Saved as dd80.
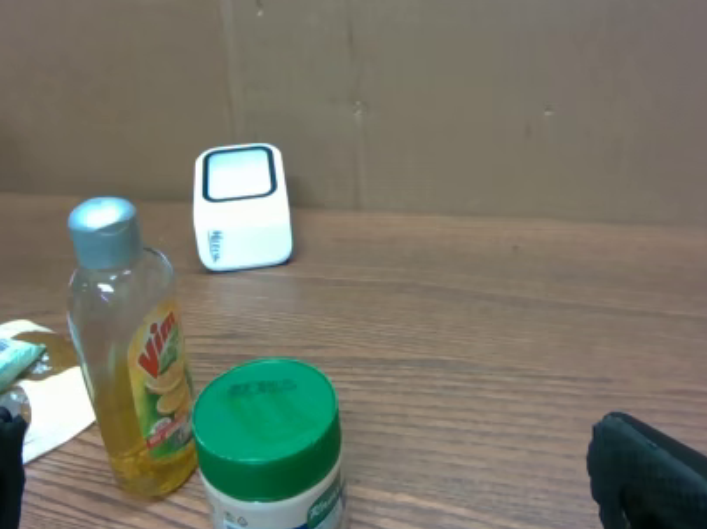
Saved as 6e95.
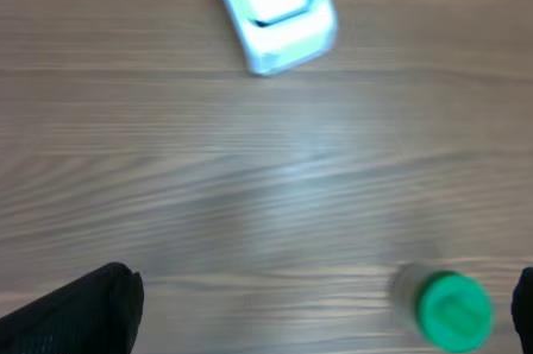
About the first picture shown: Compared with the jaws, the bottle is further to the left in the image.
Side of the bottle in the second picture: right.
